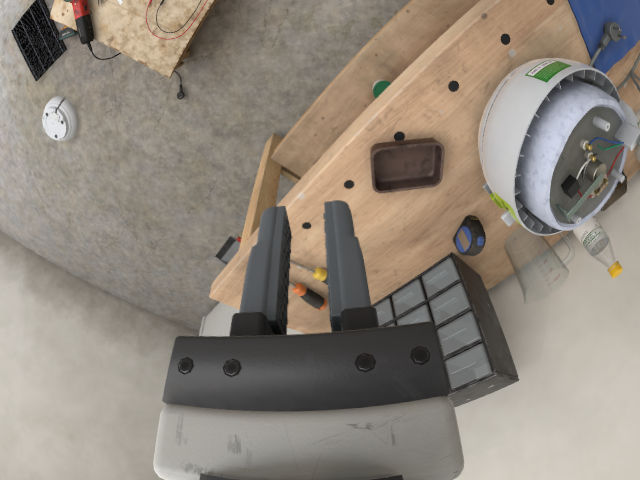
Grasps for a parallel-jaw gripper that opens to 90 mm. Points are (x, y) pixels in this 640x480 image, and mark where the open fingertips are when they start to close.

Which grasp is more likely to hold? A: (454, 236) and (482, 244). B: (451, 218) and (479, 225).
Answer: A

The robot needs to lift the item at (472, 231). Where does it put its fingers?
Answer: [[452, 249], [487, 229]]

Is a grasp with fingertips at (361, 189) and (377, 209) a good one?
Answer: No

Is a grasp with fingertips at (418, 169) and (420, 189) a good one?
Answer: Yes

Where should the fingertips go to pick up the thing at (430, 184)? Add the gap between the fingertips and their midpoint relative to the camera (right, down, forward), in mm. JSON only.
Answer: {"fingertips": [[393, 170], [407, 192]], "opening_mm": 55, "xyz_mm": [139, -100, 489]}

